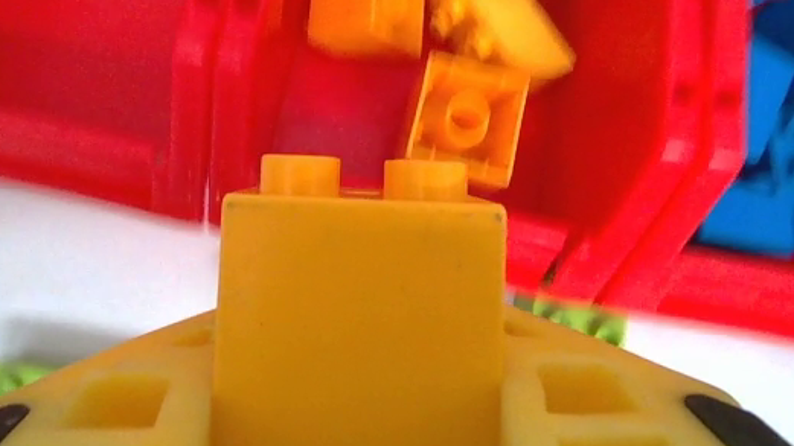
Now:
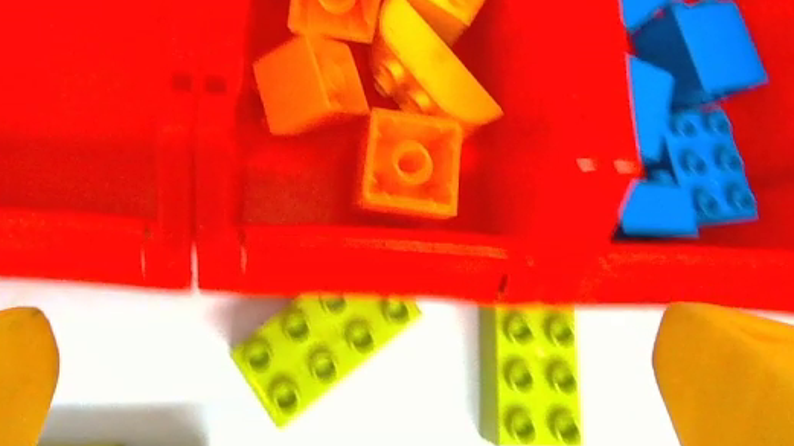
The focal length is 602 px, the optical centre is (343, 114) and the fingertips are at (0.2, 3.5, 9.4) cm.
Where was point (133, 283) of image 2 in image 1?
[142, 210]
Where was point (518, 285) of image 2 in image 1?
[568, 278]
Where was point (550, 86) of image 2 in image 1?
[645, 51]
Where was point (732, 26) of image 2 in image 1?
out of view
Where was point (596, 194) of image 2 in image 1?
[683, 187]
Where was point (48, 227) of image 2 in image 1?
[56, 137]
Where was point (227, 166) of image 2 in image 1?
[249, 94]
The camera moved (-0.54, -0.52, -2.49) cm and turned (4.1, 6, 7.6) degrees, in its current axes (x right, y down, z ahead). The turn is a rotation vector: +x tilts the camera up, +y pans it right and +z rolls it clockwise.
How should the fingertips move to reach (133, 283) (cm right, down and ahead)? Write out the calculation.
Same point in image 1: (142, 210)
Lens distortion: small
Corrected for the turn = (142, 210) rotated by (-4.1, -6, -7.6) degrees = (84, 291)
Shift in x = 84 - 133 = -49 px
Pixels from centre = 84 - 343 = -259 px
Depth = (focal length * move right - pixels from centre * move ahead) / shift = (602 * (-0.54) - (-259) * (-2.49)) / (-49) = (-325.08 - 644.91) / (-49) = -969.99 / (-49) = 19.8 cm
Right of the camera = (x - centre x) * depth / focal length = (133 - 343) * 19.8 / 602 = -6.9 cm
Down from the camera = (y - centre y) * depth / focal length = (283 - 114) * 19.8 / 602 = 5.6 cm
From the fingertips = (right, down, depth) - fingertips = (-6.9, 5.6, 19.8) - (0.2, 3.5, 9.4) = (-7.1, 2.1, 10.4) cm
Between the fingers? no
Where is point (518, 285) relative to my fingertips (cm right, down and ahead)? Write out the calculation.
Same point in image 1: (568, 278)
Lens distortion: small
Corrected for the turn = (568, 278) rotated by (-4.1, -6, -7.6) degrees = (524, 292)
Shift in y = 292 - 285 = 7 px, too small to triangulate
Depth: about 20.3 cm
Right of the camera = (x - centre x) * depth / focal length = (518 - 343) * 20.3 / 602 = 5.9 cm
Down from the camera = (y - centre y) * depth / focal length = (285 - 114) * 20.3 / 602 = 5.8 cm
From the fingertips = (right, down, depth) - fingertips = (5.9, 5.8, 20.3) - (0.2, 3.5, 9.4) = (5.7, 2.3, 10.9) cm
Between the fingers? no
